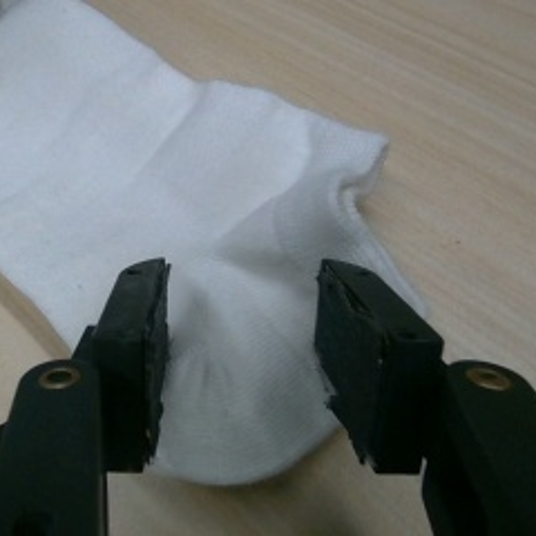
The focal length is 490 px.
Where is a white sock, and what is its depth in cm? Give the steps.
Pixel: (97, 164)
Edge pixels: (32, 298), (264, 91)
Span in the image = sqrt((264 - 32)^2 + (298 - 91)^2) = 311 px
Actual span: about 7.8 cm
Distance from the camera = focal length * actual span / span in the image = 490 * 7.8 / 311 = 12.3 cm
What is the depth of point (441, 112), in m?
0.141
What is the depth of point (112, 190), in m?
0.127
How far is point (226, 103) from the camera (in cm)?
13.0
